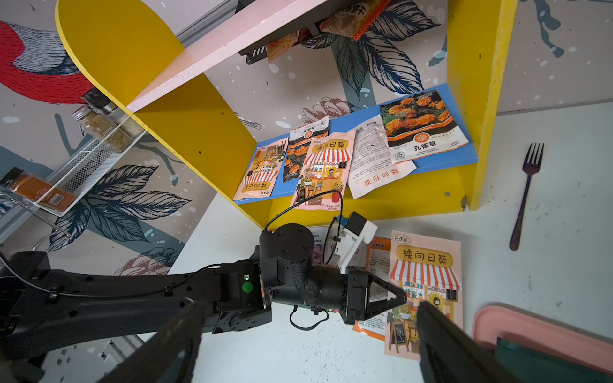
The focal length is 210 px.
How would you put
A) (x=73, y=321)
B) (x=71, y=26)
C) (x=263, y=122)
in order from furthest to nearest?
1. (x=263, y=122)
2. (x=71, y=26)
3. (x=73, y=321)

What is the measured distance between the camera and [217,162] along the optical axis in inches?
19.58

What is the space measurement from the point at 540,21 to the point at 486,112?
34.4cm

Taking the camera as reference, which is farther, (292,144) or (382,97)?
(382,97)

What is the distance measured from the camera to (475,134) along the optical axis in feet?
1.027

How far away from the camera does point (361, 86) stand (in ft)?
2.072

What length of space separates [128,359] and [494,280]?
1.515 feet

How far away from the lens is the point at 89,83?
59.8 centimetres

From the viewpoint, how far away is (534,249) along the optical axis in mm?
346

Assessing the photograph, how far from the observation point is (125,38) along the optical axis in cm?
35.8

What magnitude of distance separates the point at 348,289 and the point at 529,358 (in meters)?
0.238

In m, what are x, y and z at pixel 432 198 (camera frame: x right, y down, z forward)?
(0.265, 0.017, 0.457)

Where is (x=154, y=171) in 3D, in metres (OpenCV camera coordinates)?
(-0.524, -0.058, 0.736)

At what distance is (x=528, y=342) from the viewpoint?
0.951ft

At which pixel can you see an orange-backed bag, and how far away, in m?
[375,264], 0.434 m

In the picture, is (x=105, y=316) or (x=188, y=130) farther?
(x=188, y=130)

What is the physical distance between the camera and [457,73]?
1.193 feet

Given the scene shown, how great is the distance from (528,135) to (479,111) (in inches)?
11.25
